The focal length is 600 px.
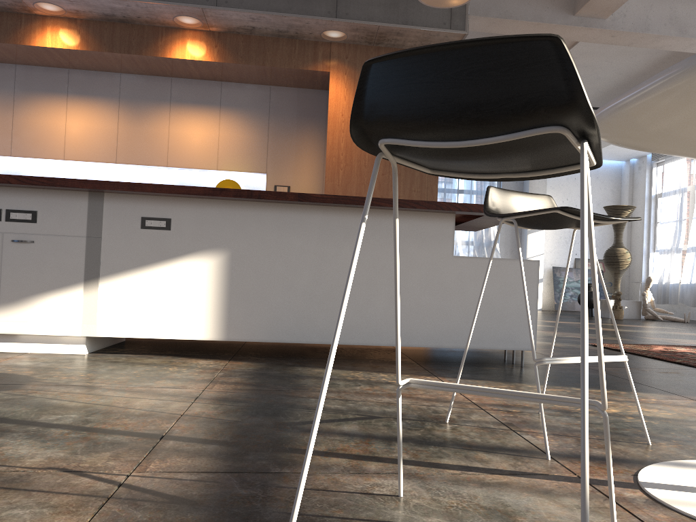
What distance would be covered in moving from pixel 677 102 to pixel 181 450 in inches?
58.2

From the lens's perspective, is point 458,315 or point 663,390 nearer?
point 663,390

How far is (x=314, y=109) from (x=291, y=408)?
14.9 feet

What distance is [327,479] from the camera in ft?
4.69

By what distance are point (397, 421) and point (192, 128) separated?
538cm

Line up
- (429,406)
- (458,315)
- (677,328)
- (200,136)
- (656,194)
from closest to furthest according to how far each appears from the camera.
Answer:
(429,406)
(458,315)
(200,136)
(677,328)
(656,194)

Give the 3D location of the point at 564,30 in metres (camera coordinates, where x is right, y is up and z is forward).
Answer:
(2.10, 2.69, 6.64)

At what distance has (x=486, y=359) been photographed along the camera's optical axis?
3993mm

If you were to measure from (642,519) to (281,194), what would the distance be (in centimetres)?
254

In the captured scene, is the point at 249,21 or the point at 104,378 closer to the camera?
the point at 104,378

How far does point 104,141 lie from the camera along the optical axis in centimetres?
590

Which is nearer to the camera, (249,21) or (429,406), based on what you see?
(429,406)

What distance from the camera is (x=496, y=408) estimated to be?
2.37 m

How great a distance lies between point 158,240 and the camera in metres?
3.39

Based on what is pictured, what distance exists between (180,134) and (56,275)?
3.02 metres

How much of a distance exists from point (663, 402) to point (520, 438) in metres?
1.14

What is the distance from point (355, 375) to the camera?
10.0 feet

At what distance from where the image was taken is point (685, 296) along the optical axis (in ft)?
42.4

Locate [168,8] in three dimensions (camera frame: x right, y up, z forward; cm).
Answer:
(-173, 224, 508)

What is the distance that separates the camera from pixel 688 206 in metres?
13.6

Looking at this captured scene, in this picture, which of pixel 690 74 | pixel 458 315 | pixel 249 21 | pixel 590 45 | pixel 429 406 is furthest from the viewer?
pixel 590 45

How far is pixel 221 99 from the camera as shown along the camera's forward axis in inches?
238

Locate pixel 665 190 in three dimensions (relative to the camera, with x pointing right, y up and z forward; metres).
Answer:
(6.85, 1.96, 14.14)
